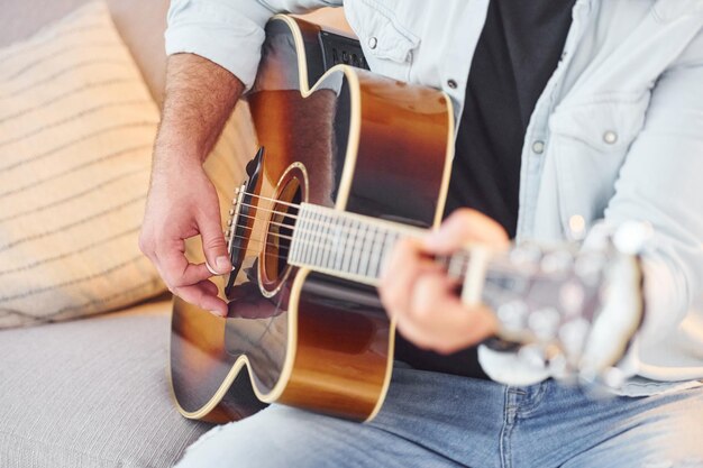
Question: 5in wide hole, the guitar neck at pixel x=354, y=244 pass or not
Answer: Yes

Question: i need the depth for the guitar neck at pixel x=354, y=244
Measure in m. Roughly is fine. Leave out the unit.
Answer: 1.06

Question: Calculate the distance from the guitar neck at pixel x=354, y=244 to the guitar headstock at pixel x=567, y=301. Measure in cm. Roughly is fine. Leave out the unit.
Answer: 21

